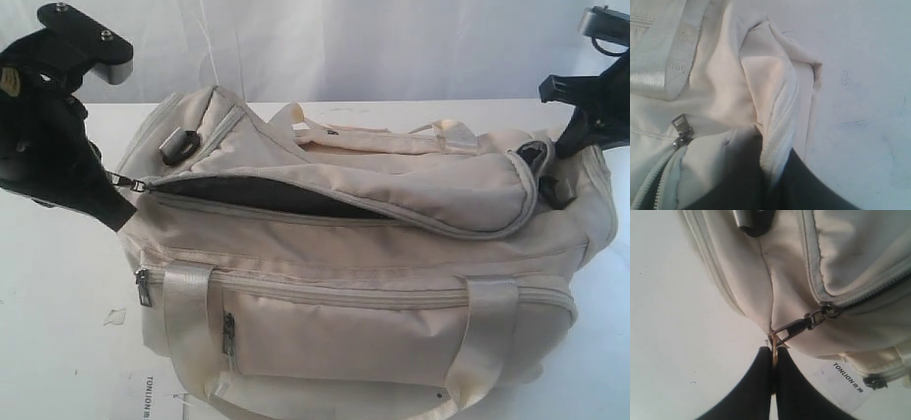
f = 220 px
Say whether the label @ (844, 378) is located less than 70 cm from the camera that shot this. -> Yes
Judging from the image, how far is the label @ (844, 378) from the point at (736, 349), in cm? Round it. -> 16 cm
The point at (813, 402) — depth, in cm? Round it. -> 7 cm
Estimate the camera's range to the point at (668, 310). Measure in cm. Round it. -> 36 cm
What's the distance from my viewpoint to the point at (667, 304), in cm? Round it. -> 36 cm
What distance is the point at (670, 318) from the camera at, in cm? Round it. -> 36 cm
